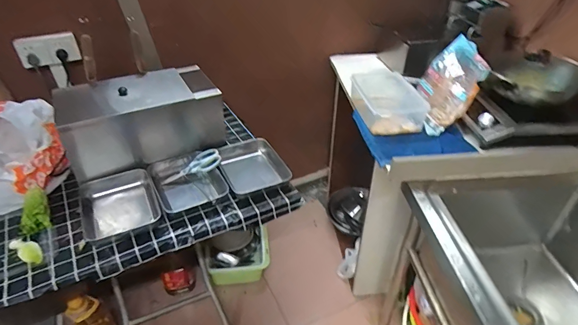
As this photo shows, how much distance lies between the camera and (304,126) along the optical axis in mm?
1851

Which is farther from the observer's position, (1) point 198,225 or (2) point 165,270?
(2) point 165,270

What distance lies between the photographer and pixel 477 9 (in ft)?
4.95

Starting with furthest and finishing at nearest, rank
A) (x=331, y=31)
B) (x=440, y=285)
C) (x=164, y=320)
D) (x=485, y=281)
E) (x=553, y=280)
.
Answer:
(x=331, y=31) > (x=164, y=320) > (x=553, y=280) > (x=440, y=285) > (x=485, y=281)

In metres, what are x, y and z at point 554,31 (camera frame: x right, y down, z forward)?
(0.925, -0.455, 1.292)

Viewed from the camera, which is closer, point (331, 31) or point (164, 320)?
point (164, 320)

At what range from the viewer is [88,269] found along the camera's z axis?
0.94 m

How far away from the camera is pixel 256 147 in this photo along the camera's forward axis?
1322 mm

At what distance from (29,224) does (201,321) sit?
79.3cm

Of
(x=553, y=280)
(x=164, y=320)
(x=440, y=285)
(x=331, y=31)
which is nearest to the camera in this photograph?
(x=440, y=285)

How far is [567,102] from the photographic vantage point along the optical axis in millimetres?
1114

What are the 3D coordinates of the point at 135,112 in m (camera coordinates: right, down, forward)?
(-0.452, -0.148, 1.091)

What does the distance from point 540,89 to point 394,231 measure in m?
0.67

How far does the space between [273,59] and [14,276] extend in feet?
3.79

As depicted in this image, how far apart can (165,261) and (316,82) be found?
1.05 meters

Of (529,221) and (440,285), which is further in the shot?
(529,221)

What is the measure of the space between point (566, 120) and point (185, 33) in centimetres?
129.0

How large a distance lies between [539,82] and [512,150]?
0.25 metres

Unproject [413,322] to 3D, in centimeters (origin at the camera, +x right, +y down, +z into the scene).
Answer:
(45.1, 57.9, 134.0)

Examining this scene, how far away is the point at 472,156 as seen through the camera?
107.8cm

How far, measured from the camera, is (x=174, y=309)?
1.53 metres

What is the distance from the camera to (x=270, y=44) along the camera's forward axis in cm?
154.8

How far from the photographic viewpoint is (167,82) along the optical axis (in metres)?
1.19
